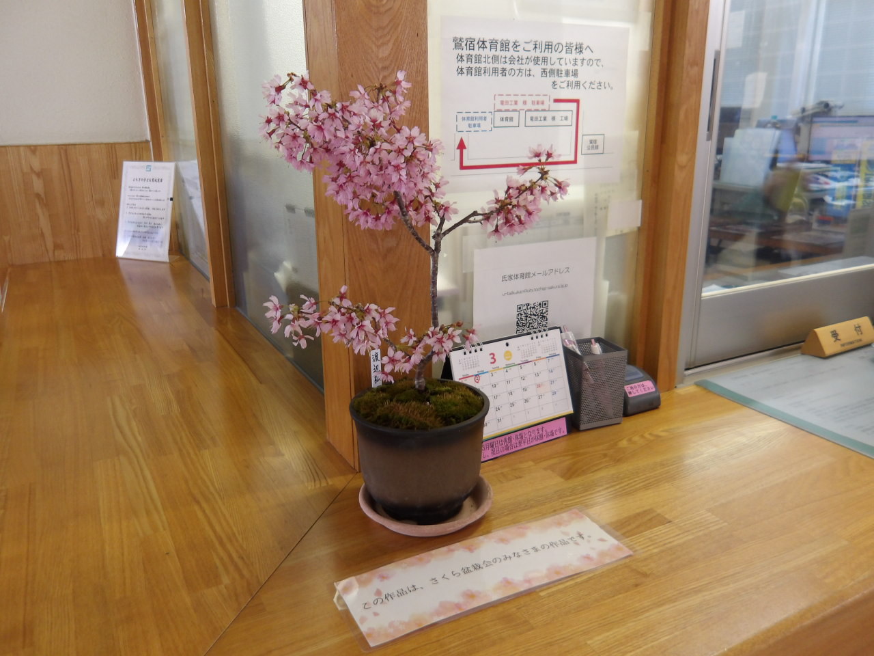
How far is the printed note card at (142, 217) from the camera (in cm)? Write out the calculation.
Opposite edges: (149, 161), (142, 260)
Real size ≈ 31.8 cm
Size in the image = √((149 − 142)² + (260 − 161)²) = 99 px
Focal length ≈ 680 px
Depth = focal length × real size / size in the image = 680 × 31.8 / 99 = 218.4 cm
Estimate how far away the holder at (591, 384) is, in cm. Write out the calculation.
Opposite edges: (595, 337), (595, 428)
Real size ≈ 12.5 cm
Size in the image = 428 − 337 = 91 px
Depth = focal length × real size / size in the image = 680 × 12.5 / 91 = 93.4 cm
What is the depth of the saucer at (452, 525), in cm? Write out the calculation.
Opposite edges: (360, 507), (492, 499)
Real size ≈ 14.2 cm
Size in the image = √((492 − 360)² + (507 − 499)²) = 132 px
Depth = focal length × real size / size in the image = 680 × 14.2 / 132 = 73.2 cm
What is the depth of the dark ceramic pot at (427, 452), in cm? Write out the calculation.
Opposite edges: (430, 379), (429, 523)
Real size ≈ 15.0 cm
Size in the image = √((430 − 429)² + (523 − 379)²) = 144 px
Depth = focal length × real size / size in the image = 680 × 15.0 / 144 = 70.8 cm
